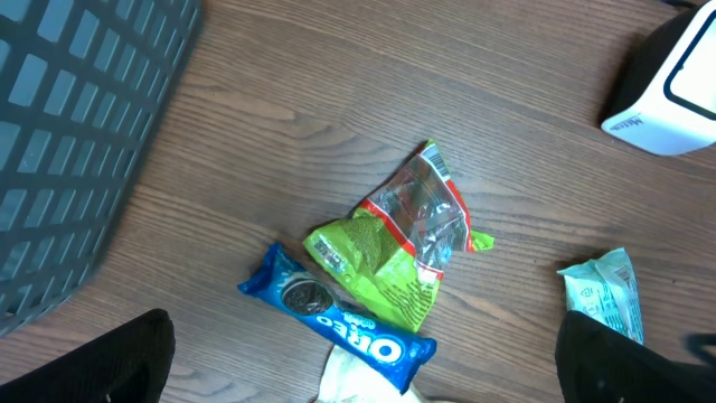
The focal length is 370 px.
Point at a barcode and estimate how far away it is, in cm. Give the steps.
Position in the image: (431, 155)
Edge pixels: (426, 148), (449, 173)
Apparent size = √((449 - 426)² + (173 - 148)²) = 34 px
True size ≈ 3.4 cm
Distance = focal length × true size / apparent size = 370 × 3.4 / 34 = 37.0 cm
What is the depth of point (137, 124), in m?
0.30
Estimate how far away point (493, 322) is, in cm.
38.8
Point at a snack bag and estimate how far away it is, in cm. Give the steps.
Position in the image: (384, 250)
Edge pixels: (350, 292), (464, 203)
Apparent size = √((464 - 350)² + (292 - 203)²) = 145 px
True size ≈ 14.0 cm
Distance = focal length × true size / apparent size = 370 × 14.0 / 145 = 35.7 cm
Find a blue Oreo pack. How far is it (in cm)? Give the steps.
Position in the image: (392, 348)
Edge pixels: (261, 267), (419, 367)
Apparent size = √((419 - 261)² + (367 - 267)²) = 187 px
True size ≈ 18.1 cm
Distance = focal length × true size / apparent size = 370 × 18.1 / 187 = 35.8 cm
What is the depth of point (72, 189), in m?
0.25
